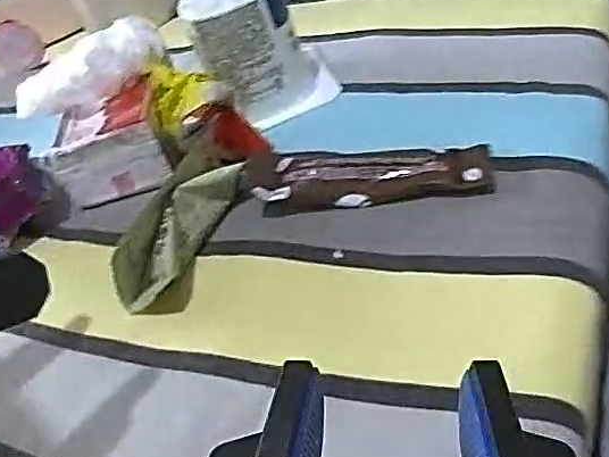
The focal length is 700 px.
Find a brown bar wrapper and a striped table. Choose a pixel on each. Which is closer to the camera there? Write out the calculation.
Brown bar wrapper: pixel (385, 174), depth ≈ 26.2 cm
Striped table: pixel (345, 288), depth ≈ 23.3 cm
Compare the depths: 23.3 < 26.2
Closer to the camera: striped table
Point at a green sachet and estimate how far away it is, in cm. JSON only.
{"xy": [175, 231], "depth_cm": 25.2}
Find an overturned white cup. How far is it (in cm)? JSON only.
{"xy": [243, 38], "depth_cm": 29.4}
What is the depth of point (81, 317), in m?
0.248
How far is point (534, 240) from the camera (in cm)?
23.2
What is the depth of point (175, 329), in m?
0.234
